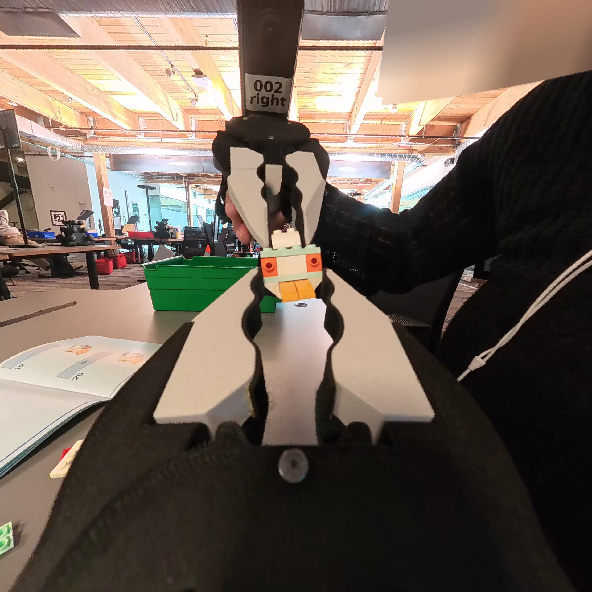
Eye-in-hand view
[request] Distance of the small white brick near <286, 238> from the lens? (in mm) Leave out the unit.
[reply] 143
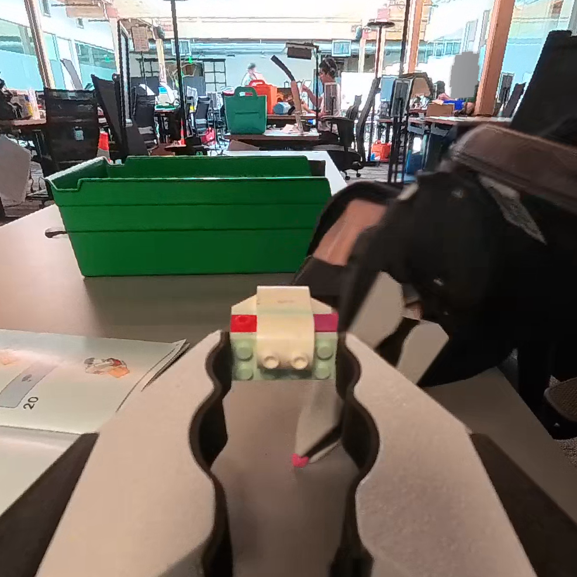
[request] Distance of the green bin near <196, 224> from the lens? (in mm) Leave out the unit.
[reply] 516
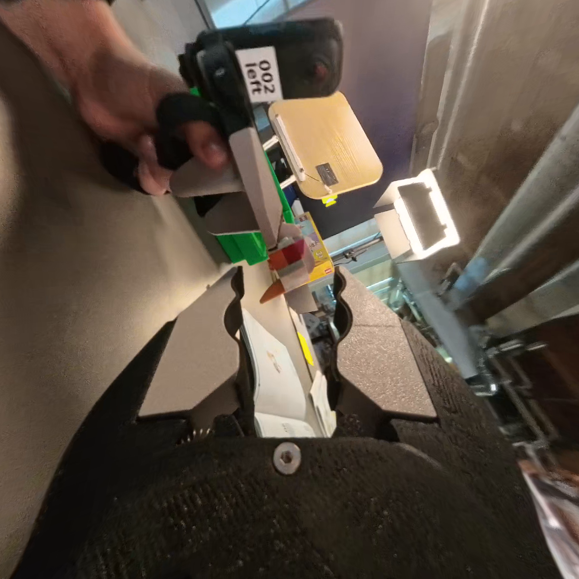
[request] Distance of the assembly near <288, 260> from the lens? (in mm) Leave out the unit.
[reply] 133
